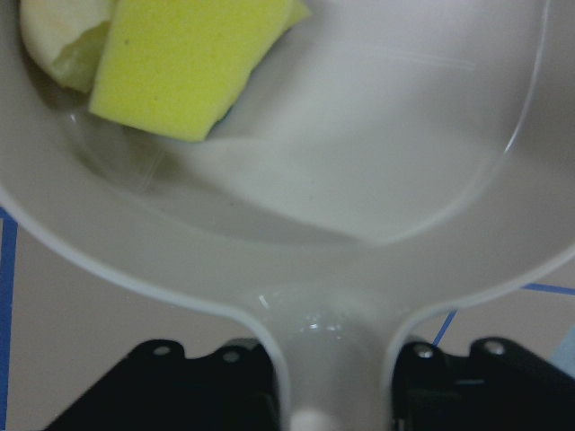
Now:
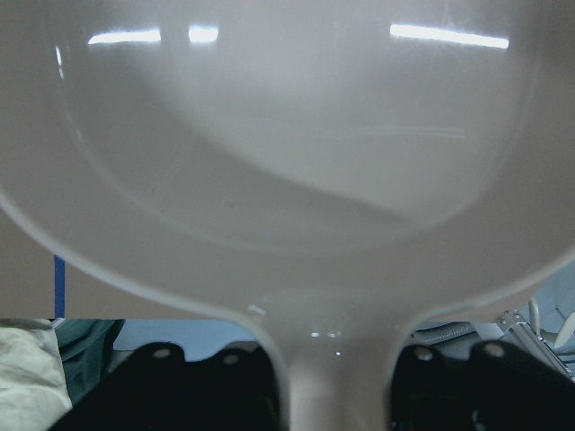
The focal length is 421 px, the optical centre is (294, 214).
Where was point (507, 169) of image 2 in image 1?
[513, 250]
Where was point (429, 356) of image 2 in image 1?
on the gripper
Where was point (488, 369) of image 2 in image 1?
on the gripper
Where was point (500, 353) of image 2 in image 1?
on the gripper
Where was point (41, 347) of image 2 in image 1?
out of view
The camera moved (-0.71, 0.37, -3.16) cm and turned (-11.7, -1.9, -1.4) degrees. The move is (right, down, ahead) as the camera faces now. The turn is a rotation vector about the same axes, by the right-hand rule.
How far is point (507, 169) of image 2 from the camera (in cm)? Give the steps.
In image 1: (513, 250)
Lens distortion: small
Corrected for the turn = (513, 250) rotated by (11.7, 1.9, 1.4) degrees = (532, 169)
Shift in x = 532 - 507 = 25 px
Pixels from centre = 532 - 294 = 238 px
Depth = (focal length * move right - pixels from centre * move ahead) / shift = (421 * (-0.71) - 238 * (-3.16)) / 25 = (-298.91 - (-752.08)) / 25 = 453.17 / 25 = 18.1 cm
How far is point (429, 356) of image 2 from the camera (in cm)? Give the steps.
In image 1: it moves with the camera, so can't triangulate
Estimated depth: about 10.4 cm
